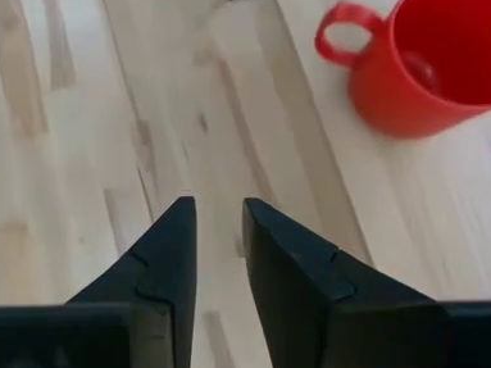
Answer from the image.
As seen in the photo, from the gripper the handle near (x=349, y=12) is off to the right.
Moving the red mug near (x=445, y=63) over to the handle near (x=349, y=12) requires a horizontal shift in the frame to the left.
